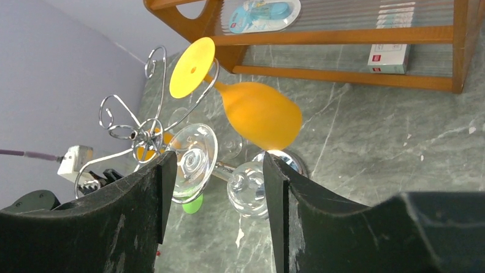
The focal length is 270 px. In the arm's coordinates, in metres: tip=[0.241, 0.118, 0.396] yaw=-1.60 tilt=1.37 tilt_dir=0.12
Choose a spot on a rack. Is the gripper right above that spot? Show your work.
Rack: pixel (341, 1)
Where the gripper would land: (369, 220)
Gap right in the picture ≈ 0.057 m, ignoring height (the point only appears left of the landing spot because of the viewpoint)
Gap up in the picture ≈ 0.314 m
Picture right, in the arm's axes = (cos(yaw), sin(yaw)) = (cos(-1.60), sin(-1.60)) = (-0.029, -1.000)
Picture up, in the arm's axes = (-sin(yaw), cos(yaw)) = (1.000, -0.029)
Move = gap right × picture right + gap up × picture up = 0.057 × (-0.029, -1.000) + 0.314 × (1.000, -0.029) = (0.312, -0.066) m
Target = tip + move = (0.241, 0.118) + (0.312, -0.066) = (0.553, 0.052) m
Distance to move = √(0.312² + (-0.066)²) = 0.319 m
Lined up (within 0.02 m)? 0.319 ≥ 0.02, so no
